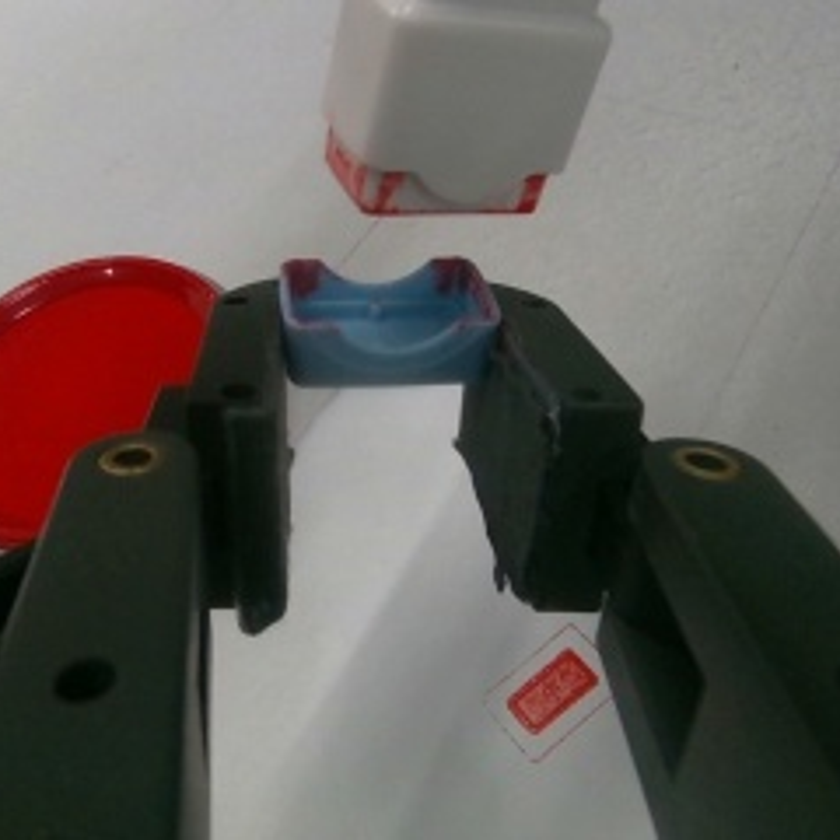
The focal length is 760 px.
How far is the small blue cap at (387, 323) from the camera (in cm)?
10.3
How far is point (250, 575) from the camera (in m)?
0.085
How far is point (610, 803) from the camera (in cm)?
11.7
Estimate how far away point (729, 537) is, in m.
0.067
